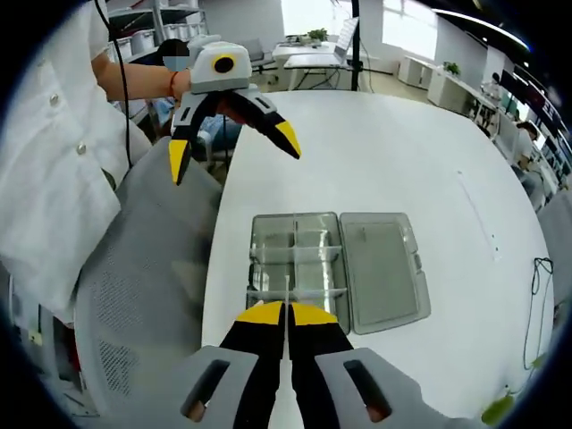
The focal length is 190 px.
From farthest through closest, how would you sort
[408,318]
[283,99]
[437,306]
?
[283,99] → [437,306] → [408,318]

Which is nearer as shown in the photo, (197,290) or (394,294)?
(394,294)

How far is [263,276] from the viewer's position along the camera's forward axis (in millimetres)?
258

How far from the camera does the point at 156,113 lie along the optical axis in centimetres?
74.0

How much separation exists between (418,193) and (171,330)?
49.2 cm

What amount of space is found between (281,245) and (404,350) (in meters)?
0.247

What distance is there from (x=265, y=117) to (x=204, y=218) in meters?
0.210

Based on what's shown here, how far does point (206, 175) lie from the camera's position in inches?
13.05

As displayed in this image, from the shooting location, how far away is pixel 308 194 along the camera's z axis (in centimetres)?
33.2

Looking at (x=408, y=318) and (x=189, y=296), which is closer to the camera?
(x=408, y=318)

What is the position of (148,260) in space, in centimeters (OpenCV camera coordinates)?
(-19.8, 6.0, 21.4)

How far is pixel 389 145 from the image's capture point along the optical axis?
15.77 inches

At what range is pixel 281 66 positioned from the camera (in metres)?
2.295

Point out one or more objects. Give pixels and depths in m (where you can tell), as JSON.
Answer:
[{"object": "grey mesh chair", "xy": [134, 296]}, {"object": "box", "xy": [386, 273], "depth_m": 0.220}, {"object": "thin clear divider", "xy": [286, 290]}]

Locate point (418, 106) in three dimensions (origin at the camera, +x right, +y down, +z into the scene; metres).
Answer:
(0.572, -0.484, 0.560)

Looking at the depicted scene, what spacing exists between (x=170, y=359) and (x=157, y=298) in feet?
0.296

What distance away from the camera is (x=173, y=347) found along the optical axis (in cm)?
18.0

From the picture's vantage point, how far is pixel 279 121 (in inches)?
8.26
